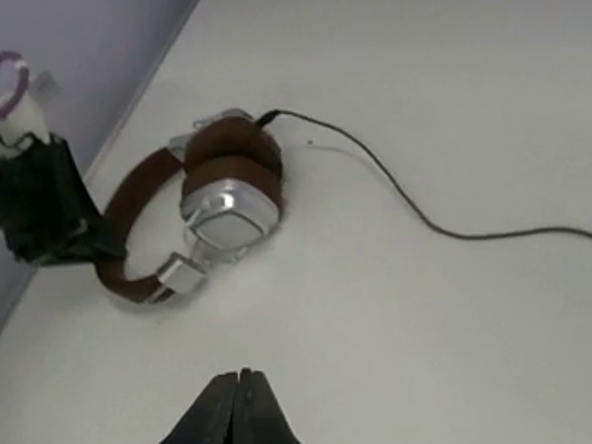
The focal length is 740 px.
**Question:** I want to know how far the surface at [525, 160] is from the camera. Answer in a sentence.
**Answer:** The depth is 51.2 cm.

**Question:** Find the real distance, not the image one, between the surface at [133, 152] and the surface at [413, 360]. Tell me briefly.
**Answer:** Straight line: 40.5 cm.

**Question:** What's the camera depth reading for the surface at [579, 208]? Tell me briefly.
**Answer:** Close to 47.3 cm.

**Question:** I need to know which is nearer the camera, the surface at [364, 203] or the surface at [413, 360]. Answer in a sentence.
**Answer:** I'd say the surface at [413, 360].

